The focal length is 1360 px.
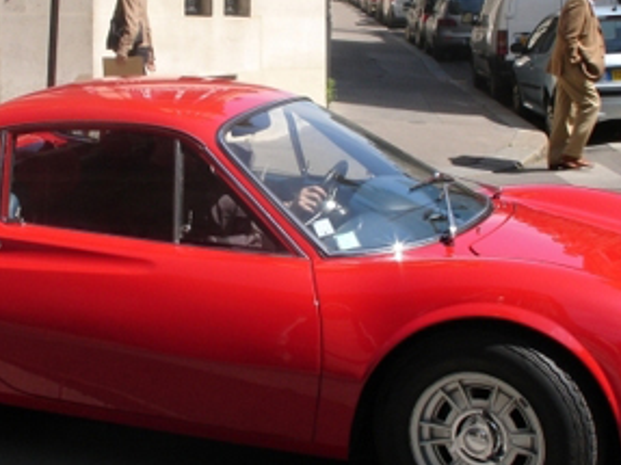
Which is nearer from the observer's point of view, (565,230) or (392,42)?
(565,230)

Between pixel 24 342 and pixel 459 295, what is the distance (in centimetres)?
150

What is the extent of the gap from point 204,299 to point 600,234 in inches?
59.0

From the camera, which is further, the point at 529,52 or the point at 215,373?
the point at 529,52

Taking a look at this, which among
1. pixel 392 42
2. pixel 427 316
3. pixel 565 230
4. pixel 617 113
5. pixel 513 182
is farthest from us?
pixel 392 42

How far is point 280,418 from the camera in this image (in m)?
4.34

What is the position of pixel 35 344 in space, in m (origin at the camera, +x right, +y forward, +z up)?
(-0.93, 4.57, -0.38)

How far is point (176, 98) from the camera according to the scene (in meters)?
4.97

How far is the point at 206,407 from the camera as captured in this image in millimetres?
4404

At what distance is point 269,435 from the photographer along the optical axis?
4.39 m

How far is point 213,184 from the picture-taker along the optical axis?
4.56 meters

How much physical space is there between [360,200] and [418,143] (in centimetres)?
999

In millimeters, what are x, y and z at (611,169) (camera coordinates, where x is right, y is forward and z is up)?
(2934, 13407, 617)

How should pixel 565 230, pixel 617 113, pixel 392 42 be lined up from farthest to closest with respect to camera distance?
pixel 392 42 → pixel 617 113 → pixel 565 230

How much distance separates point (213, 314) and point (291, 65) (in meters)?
12.5

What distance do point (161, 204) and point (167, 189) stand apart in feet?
0.19

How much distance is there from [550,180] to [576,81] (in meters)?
1.01

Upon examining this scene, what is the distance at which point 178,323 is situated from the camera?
4.38 meters

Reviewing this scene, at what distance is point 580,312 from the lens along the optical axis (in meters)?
4.09

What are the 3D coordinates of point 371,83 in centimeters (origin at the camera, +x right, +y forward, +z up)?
(104, 2331, 257)

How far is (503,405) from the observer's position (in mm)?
4093

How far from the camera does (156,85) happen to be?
17.1 feet
